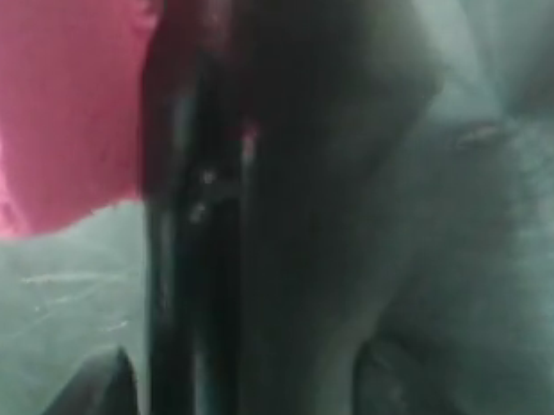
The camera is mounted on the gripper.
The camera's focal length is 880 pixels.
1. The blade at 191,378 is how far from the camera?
roughly 4.4 inches
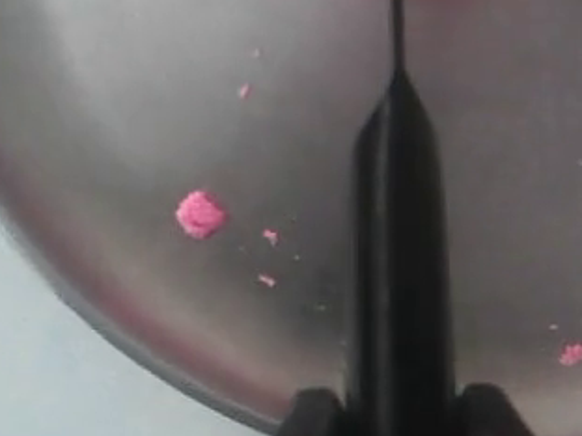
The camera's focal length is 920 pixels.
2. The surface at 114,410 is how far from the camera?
roughly 8.5 inches
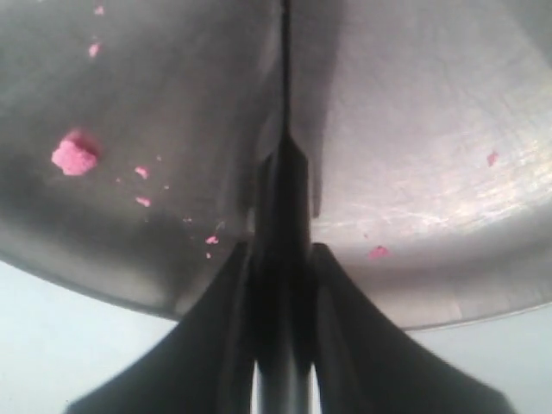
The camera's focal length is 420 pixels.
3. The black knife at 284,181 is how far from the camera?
roughly 4.2 inches
